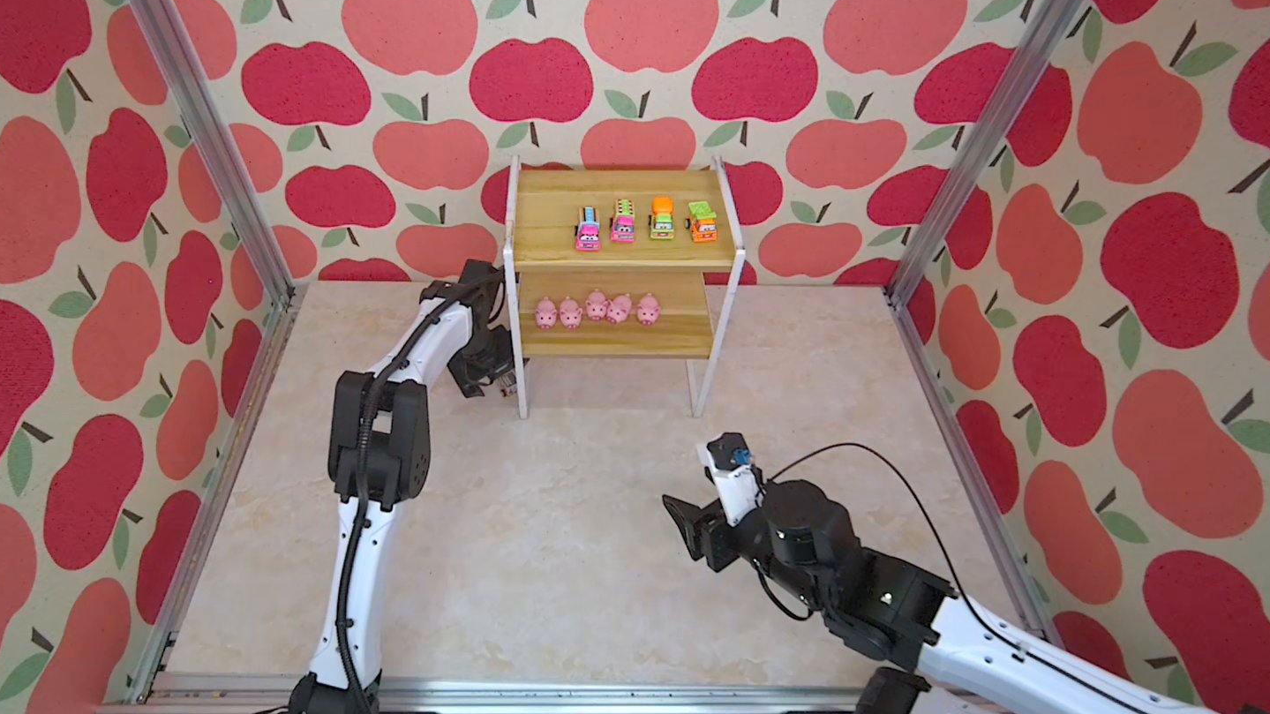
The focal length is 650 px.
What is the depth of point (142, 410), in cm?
85.8
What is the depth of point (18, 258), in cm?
65.4
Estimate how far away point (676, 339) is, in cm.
93.6
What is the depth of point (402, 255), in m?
1.22
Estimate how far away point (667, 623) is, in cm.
85.2
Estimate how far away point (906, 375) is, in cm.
110.7
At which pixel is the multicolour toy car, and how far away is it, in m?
(702, 221), 0.812 m
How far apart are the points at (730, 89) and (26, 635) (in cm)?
112.6
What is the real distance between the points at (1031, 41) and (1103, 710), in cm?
85.0
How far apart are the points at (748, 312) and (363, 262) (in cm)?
73.2
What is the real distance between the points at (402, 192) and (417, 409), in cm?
57.7
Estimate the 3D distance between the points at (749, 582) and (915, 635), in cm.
36.9
